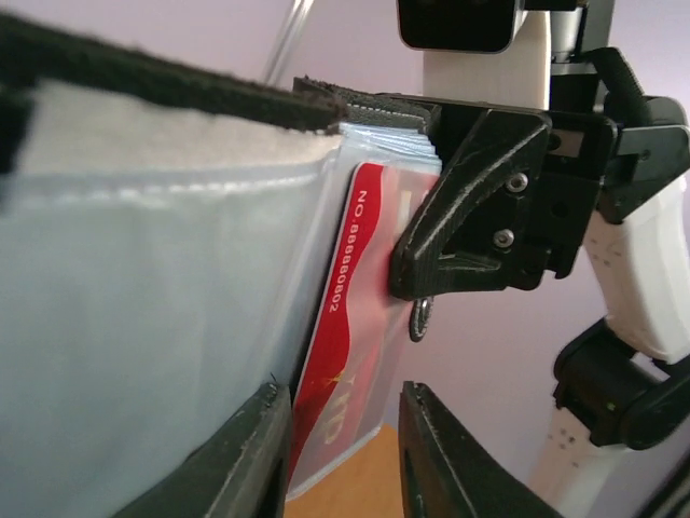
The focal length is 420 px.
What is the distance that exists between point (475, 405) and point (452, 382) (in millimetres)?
62

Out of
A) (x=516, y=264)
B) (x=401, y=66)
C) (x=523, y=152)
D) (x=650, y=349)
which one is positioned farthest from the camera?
(x=401, y=66)

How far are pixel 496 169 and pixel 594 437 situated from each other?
37.5 centimetres

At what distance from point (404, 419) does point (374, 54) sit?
0.823m

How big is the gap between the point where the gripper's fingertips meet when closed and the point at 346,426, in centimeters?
2.9

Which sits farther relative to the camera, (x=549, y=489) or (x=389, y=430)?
(x=389, y=430)

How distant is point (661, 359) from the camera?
0.355 metres

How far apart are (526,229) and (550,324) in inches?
26.44

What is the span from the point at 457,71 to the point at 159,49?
1.994 feet

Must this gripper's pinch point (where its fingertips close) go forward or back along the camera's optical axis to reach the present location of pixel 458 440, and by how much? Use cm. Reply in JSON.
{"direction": "back", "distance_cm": 3.0}

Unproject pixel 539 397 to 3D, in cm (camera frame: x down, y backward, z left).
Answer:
(26.3, -77.8, -36.8)

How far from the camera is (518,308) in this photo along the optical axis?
0.767 metres

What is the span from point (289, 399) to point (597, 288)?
0.770 m

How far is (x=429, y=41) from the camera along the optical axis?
15.9 cm

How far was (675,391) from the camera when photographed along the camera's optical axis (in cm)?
34.5

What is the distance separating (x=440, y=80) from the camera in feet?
0.581

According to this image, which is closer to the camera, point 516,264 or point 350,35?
point 516,264

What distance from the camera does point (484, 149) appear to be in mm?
131

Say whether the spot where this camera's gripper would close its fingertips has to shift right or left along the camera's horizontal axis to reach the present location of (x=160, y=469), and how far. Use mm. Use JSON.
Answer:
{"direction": "left", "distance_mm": 28}

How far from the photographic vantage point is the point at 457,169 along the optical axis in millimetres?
125

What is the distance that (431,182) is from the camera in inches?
4.66

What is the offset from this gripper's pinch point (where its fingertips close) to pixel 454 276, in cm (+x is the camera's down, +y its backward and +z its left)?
(-2.7, -3.4, -3.4)

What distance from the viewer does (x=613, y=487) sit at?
2.435 ft

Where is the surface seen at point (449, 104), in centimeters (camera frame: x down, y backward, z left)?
(-5.5, -15.2, -3.9)

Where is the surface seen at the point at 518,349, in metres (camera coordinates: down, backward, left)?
(0.172, -0.778, -0.327)

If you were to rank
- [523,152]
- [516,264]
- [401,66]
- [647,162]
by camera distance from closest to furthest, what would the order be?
1. [523,152]
2. [516,264]
3. [647,162]
4. [401,66]

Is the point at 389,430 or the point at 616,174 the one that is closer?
the point at 616,174
